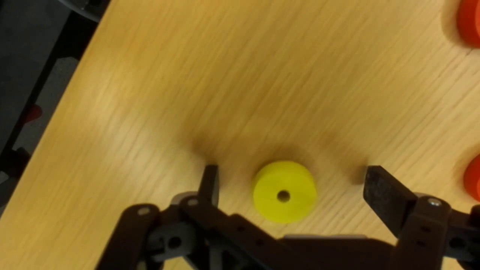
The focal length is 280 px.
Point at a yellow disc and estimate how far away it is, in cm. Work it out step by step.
Position in the image: (284, 184)
Endpoints: (253, 192), (316, 192)
Span in pixels = 316 - 253 = 63 px
Actual span ≈ 3.4 cm
Depth = focal length * actual span / span in pixels = 280 * 3.4 / 63 = 15.1 cm
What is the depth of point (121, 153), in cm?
15.1
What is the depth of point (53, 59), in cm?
22.7
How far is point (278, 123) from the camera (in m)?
0.149
